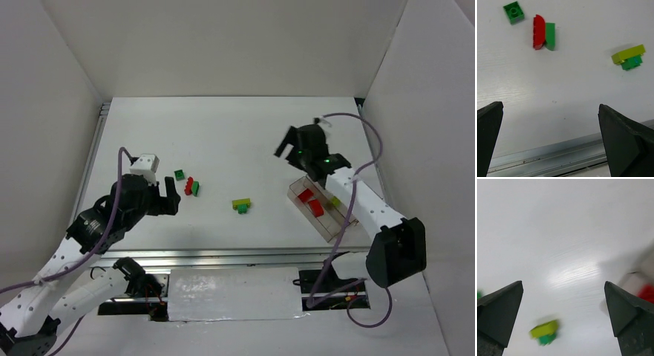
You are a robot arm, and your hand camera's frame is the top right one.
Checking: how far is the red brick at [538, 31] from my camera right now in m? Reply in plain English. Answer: Seen from the camera, the red brick at [538, 31] lies at a depth of 0.34 m.
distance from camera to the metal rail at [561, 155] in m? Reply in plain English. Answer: Measured from the camera, the metal rail at [561, 155] is 0.36 m away.
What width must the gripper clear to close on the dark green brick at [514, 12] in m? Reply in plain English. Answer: The dark green brick at [514, 12] is approximately 0.03 m in width.
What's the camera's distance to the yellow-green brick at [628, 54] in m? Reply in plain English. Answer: The yellow-green brick at [628, 54] appears at a camera distance of 0.37 m.
